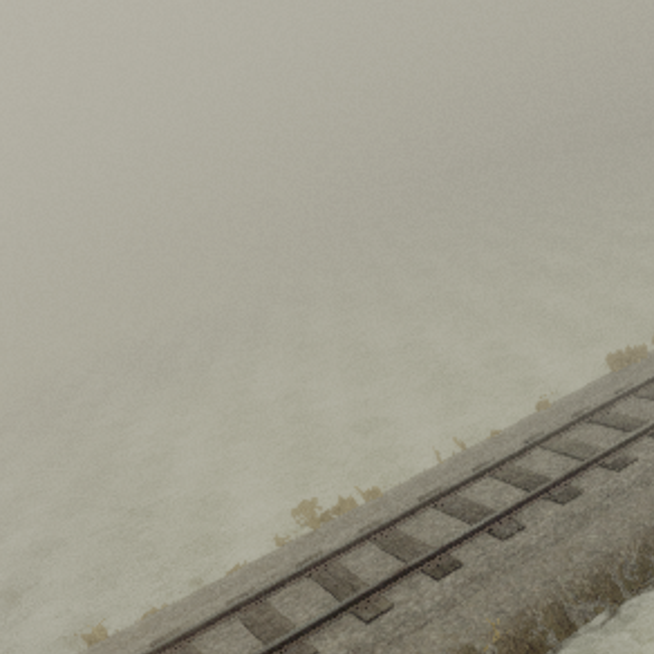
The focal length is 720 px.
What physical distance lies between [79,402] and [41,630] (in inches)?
744

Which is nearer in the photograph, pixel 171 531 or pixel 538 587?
pixel 538 587

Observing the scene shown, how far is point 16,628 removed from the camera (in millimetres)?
14775

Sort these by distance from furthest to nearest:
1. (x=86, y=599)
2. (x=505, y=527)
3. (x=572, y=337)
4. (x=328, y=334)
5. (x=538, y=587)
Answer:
(x=328, y=334) → (x=572, y=337) → (x=86, y=599) → (x=505, y=527) → (x=538, y=587)

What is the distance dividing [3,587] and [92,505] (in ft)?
13.4

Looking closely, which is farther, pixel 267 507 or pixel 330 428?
pixel 330 428

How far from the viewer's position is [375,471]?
60.2ft

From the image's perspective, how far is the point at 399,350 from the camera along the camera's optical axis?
28.4 metres

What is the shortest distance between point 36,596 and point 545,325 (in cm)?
1923

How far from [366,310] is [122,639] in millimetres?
25208

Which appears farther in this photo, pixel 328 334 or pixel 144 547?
pixel 328 334

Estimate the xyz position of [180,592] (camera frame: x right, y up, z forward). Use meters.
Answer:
(-3.15, -5.70, 14.68)

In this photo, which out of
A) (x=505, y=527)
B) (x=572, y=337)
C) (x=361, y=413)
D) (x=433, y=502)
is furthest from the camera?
(x=572, y=337)

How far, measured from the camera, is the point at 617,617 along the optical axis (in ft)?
33.2
